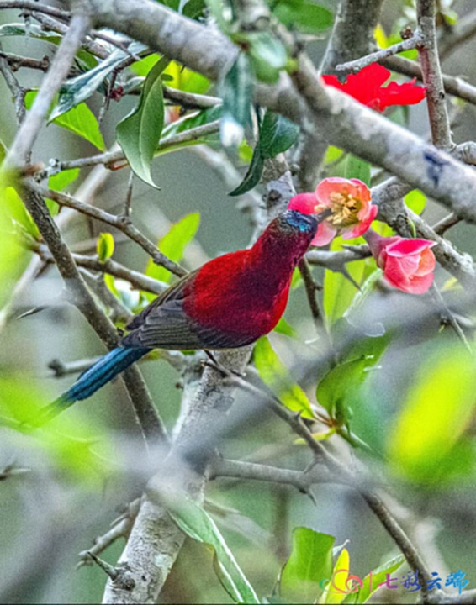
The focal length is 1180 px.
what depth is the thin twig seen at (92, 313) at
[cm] 40.9 centimeters.
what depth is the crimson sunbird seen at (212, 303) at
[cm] 40.5 centimeters.
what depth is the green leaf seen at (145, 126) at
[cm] 35.2 centimeters.
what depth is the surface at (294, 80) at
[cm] 26.2 centimeters.
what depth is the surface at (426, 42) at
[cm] 33.8 centimeters.
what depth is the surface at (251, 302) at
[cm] 38.7 centimeters.
